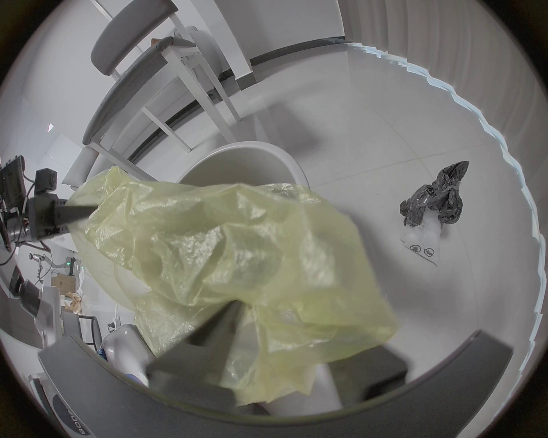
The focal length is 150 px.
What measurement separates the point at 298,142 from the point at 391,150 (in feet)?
0.988

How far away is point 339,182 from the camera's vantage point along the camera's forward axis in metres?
0.372

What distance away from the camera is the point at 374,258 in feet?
0.922

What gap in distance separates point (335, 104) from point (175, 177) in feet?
2.778

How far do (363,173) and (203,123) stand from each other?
1028 mm

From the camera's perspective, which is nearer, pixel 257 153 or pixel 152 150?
pixel 257 153

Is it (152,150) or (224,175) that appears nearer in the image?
(224,175)

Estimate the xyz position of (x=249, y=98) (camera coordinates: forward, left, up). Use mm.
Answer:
(765, 158, 761)

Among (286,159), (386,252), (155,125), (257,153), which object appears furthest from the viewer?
(155,125)

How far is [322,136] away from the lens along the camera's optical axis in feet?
1.476

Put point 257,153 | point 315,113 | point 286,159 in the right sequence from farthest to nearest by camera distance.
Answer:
1. point 315,113
2. point 257,153
3. point 286,159

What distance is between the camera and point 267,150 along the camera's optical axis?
158 millimetres

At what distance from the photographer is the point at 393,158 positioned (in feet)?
1.114

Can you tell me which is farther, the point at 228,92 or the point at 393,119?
the point at 228,92

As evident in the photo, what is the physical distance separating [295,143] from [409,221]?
1.355ft

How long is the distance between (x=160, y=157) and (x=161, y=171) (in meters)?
0.224

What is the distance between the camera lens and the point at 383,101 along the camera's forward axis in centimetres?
42.8

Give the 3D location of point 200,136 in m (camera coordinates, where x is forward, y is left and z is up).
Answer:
(0.764, 0.440, 0.498)

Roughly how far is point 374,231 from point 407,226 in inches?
3.41

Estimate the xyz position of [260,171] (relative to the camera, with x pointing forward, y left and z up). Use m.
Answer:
(0.205, 0.020, 0.068)

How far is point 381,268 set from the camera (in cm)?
26.8

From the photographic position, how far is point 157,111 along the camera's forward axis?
0.805m

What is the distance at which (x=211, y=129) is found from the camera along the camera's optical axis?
75.1 cm
